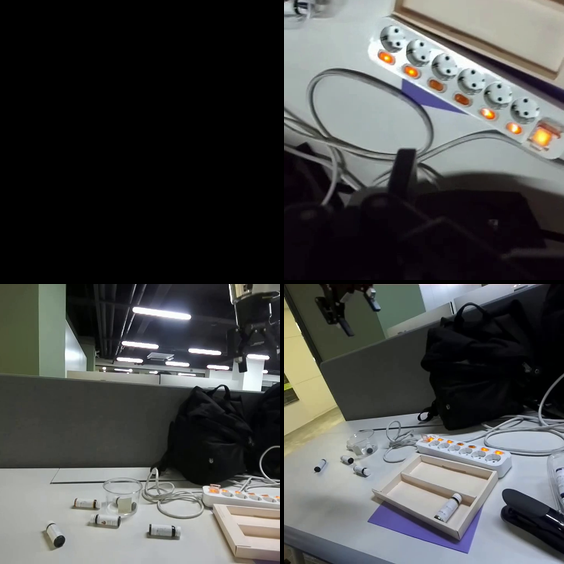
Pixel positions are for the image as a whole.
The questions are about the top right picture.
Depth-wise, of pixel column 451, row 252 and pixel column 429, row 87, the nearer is pixel column 451, row 252.
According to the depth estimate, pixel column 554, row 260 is 3.7 inches from the camera.
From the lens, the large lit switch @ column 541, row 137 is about 21.6 inches away.
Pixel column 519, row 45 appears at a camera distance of 21.4 inches.
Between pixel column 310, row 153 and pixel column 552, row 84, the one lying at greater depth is pixel column 310, row 153.
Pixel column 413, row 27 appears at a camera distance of 21.9 inches.
